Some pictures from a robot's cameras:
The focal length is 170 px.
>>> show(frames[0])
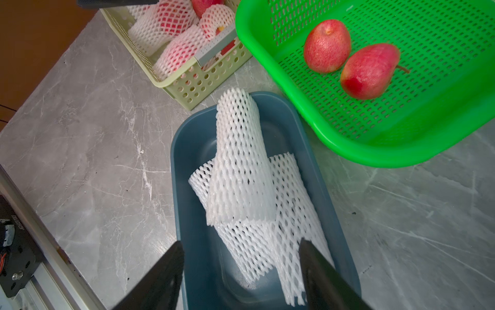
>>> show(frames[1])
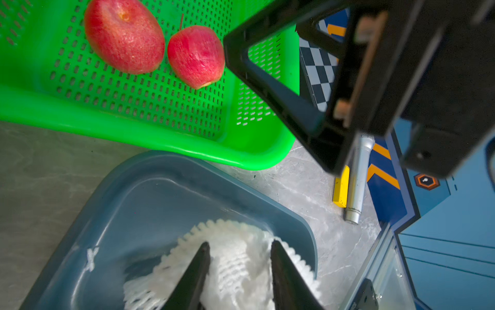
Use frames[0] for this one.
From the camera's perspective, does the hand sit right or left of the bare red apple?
left
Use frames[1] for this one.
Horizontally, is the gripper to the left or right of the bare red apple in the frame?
right
